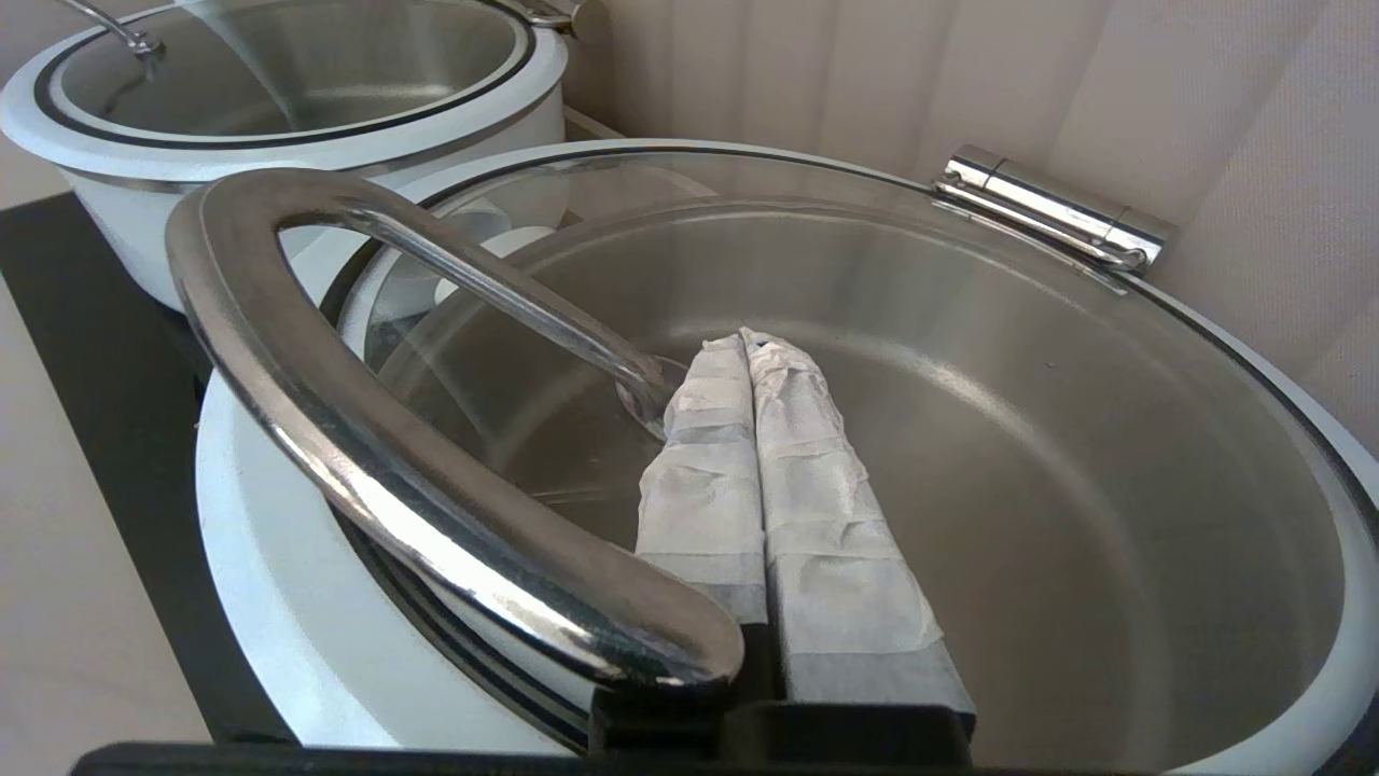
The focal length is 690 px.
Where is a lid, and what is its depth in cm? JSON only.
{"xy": [270, 71], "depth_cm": 54.4}
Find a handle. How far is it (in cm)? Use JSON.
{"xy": [141, 41], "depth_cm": 46.5}
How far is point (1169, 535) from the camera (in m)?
0.250
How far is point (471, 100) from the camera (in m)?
0.412
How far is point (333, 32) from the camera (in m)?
0.554
